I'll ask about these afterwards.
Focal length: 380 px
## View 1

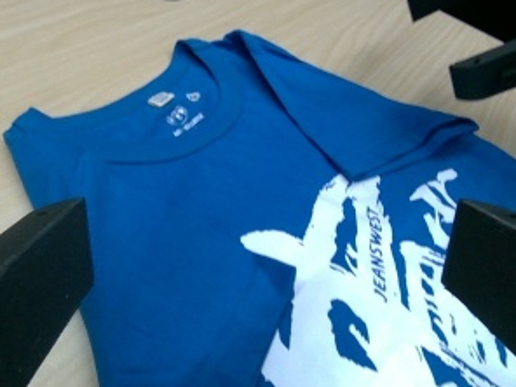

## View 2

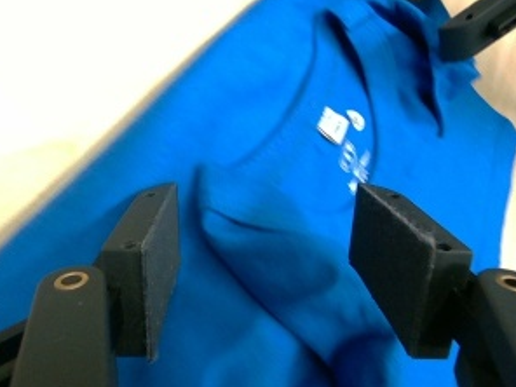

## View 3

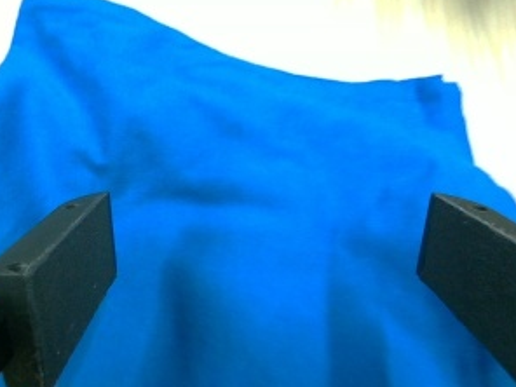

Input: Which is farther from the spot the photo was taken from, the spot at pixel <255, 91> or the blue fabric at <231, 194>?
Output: spot at pixel <255, 91>
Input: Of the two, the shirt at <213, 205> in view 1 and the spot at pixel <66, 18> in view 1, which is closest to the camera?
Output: shirt at <213, 205> in view 1
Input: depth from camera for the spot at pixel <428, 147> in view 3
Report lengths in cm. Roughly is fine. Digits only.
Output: 16
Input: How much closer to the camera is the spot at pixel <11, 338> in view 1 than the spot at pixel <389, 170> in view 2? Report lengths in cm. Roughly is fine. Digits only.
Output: 13
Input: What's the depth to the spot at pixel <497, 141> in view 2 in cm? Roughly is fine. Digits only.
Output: 28
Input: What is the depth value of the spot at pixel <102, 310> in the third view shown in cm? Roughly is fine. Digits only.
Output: 10
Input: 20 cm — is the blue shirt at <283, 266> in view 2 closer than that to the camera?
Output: Yes.
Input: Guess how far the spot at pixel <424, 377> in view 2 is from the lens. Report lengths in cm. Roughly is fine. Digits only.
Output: 16
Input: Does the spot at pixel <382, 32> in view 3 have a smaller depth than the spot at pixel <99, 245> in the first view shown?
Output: No.
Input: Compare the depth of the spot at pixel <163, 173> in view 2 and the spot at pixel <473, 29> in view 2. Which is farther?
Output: spot at pixel <473, 29> in view 2
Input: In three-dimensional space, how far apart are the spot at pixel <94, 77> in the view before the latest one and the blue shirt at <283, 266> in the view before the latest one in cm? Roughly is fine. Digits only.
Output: 9
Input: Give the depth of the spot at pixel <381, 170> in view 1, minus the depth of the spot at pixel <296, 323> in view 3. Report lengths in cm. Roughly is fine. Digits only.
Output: 14
